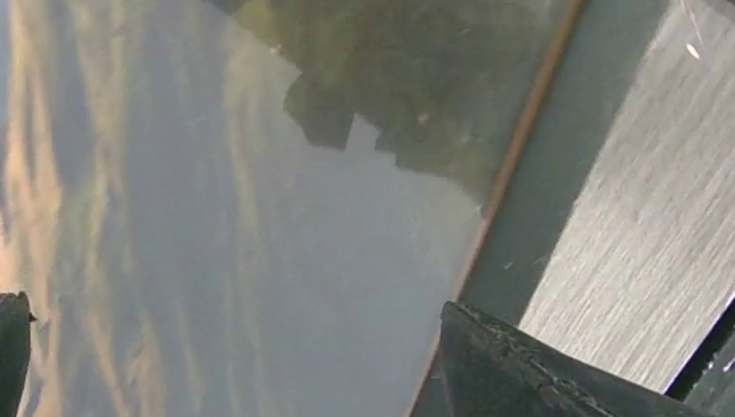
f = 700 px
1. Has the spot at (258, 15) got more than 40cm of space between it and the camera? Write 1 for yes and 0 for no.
0
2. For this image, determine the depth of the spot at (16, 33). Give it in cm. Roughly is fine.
The depth is 24cm.
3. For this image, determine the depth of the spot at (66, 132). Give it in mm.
Estimated at 256mm.
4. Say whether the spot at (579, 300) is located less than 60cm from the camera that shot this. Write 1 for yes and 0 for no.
1
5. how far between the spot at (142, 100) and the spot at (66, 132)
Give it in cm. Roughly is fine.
Best guess: 4cm.
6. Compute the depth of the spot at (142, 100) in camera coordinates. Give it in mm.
248mm or so.
